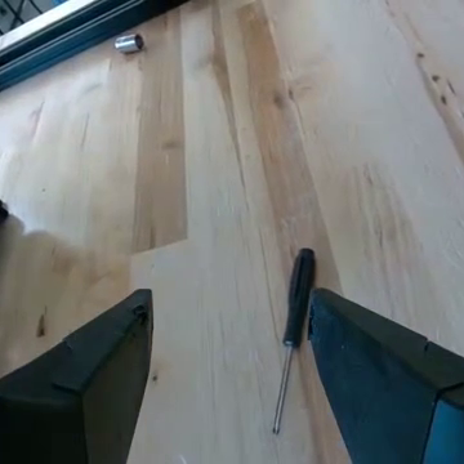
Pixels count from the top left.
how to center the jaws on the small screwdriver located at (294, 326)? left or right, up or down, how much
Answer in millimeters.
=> 39 to the right and 62 down
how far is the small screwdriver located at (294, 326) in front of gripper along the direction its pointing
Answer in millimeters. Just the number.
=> 89
